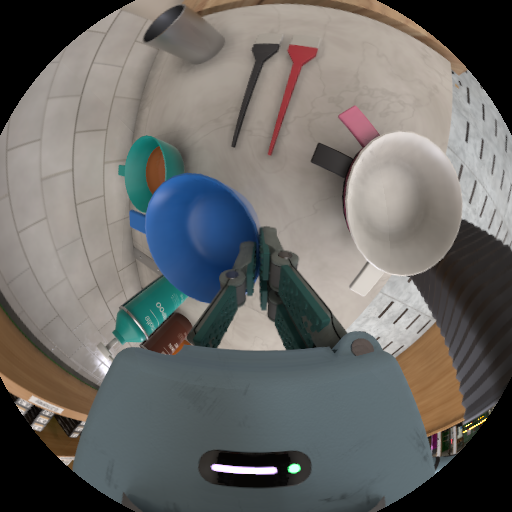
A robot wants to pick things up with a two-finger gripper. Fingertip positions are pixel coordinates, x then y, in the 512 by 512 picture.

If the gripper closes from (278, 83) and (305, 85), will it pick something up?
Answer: Yes

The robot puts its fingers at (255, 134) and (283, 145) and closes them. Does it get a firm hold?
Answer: No

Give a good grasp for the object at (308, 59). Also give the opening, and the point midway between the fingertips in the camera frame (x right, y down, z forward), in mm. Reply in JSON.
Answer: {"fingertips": [[278, 83], [303, 87]], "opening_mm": 35, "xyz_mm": [45, -221, 138]}

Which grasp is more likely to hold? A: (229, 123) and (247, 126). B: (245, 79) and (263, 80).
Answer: B

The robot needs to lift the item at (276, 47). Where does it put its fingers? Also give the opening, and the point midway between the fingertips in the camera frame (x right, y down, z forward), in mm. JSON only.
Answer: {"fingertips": [[239, 70], [276, 72]], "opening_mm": 59, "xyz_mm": [2, -260, 136]}

